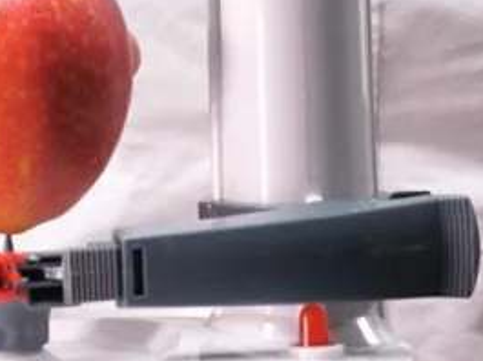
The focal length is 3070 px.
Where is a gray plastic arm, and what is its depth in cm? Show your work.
Location: (276, 256)
Endpoints: (20, 278), (476, 241)
Apparent span = √((476 - 20)² + (278 - 241)²) = 457 px
Physical span ≈ 12.0 cm
Depth = focal length · physical span / apparent span = 3070 · 12.0 / 457 = 80.6 cm
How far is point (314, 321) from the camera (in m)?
0.828
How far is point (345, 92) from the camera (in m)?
0.843
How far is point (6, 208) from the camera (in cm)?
86.3
